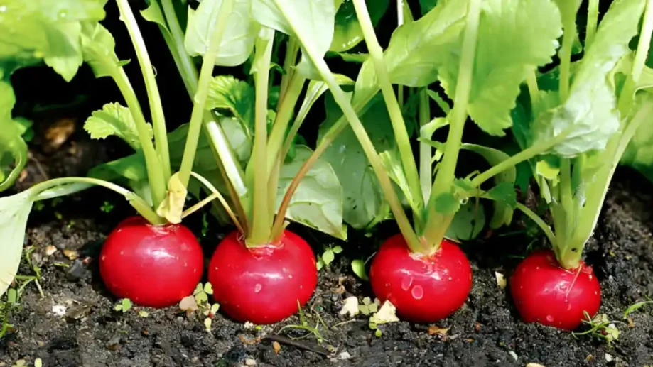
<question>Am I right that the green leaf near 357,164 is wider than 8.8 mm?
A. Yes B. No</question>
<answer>A.</answer>
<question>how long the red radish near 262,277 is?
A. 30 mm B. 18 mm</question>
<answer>A.</answer>
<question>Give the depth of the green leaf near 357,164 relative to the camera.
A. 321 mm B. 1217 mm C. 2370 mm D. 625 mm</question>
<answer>A.</answer>
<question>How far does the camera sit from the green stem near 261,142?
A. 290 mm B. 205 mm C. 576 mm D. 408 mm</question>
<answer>A.</answer>
